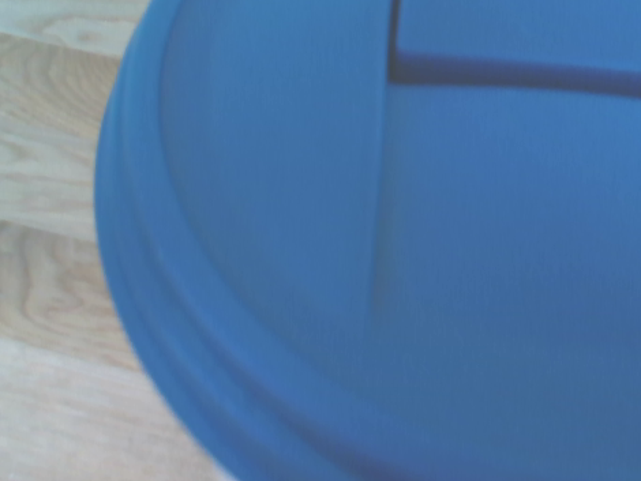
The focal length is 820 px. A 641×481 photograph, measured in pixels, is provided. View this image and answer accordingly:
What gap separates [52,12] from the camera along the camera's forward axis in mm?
422

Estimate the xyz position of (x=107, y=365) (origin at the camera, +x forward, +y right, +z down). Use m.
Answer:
(0.323, -0.083, 0.049)

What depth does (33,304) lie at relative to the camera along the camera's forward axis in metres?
0.335

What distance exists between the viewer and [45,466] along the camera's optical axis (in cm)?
30.2

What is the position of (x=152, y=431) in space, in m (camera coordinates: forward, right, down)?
(0.310, -0.063, 0.072)

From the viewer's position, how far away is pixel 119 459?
304 mm

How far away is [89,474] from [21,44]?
8.77 inches

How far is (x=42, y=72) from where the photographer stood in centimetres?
40.0

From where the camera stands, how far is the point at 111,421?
1.020 ft

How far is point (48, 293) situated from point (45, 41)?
5.66 inches

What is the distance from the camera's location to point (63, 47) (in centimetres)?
41.0

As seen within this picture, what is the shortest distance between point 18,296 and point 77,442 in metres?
0.069

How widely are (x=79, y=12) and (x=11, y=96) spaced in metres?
0.061

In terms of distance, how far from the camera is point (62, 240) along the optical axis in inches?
13.83
